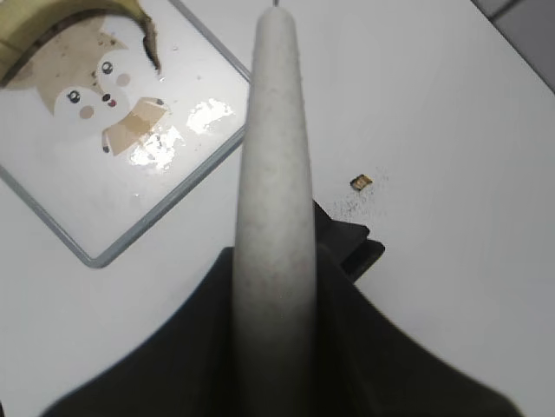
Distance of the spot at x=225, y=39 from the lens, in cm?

Approx. 39.6 centimeters.

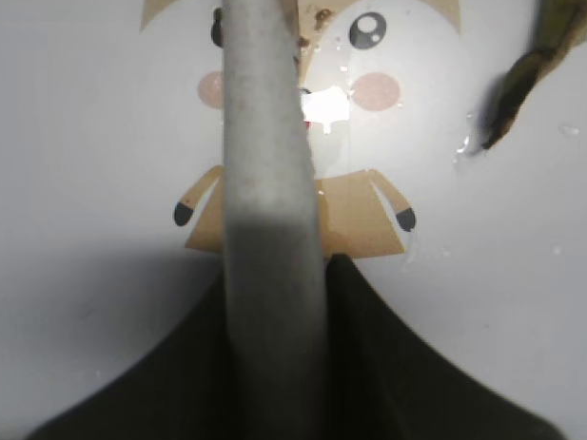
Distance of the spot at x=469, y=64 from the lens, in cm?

Approx. 12.9 centimeters.

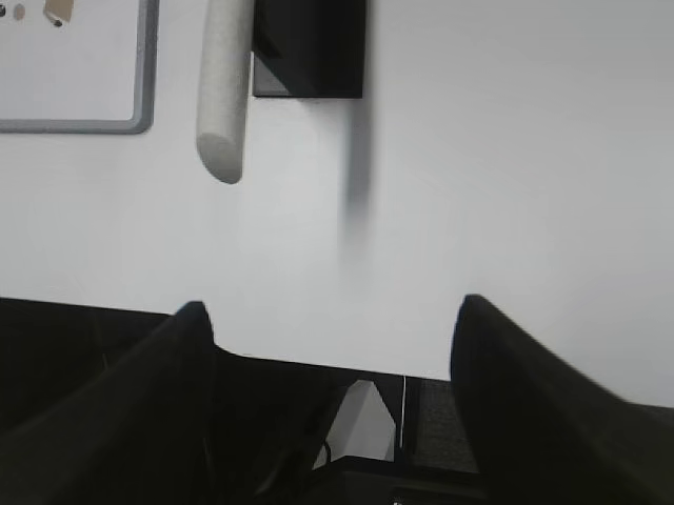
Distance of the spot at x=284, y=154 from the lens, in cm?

Approx. 37.0 centimeters.

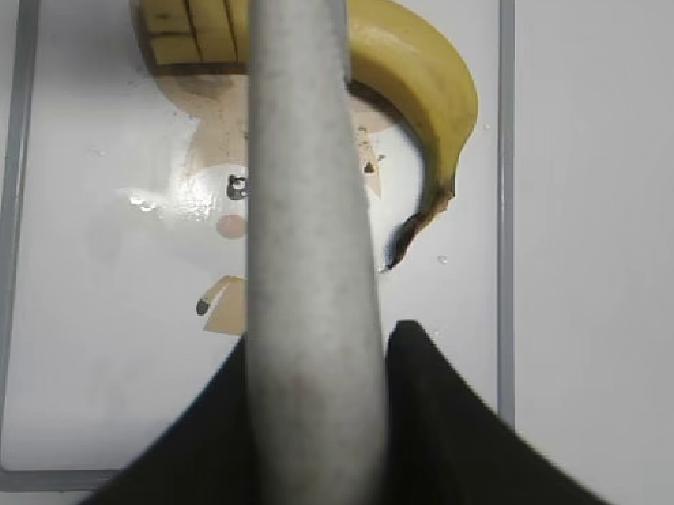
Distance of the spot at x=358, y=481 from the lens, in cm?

Approx. 8.7 centimeters.

